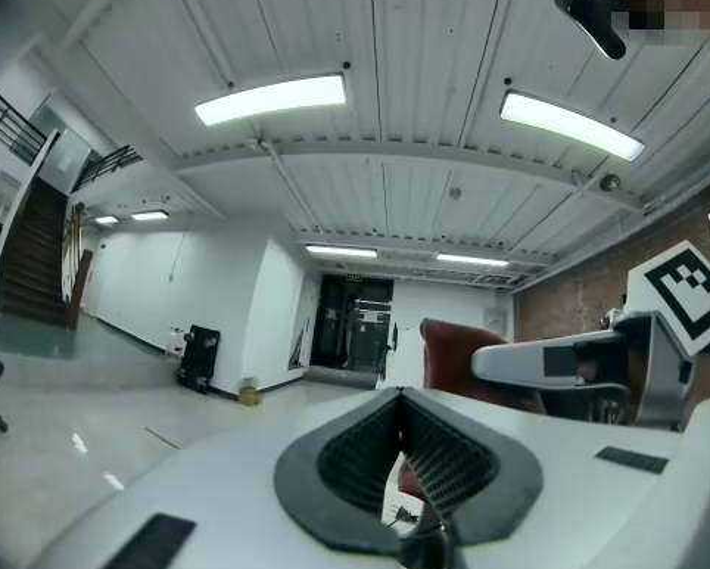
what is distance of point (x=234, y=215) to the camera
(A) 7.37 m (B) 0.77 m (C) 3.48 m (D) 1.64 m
C
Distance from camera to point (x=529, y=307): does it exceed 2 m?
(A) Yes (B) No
A
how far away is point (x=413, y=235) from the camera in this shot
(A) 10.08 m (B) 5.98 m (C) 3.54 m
C
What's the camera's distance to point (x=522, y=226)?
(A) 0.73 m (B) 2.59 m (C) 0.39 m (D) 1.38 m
B
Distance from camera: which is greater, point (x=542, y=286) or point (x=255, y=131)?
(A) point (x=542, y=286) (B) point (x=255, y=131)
A
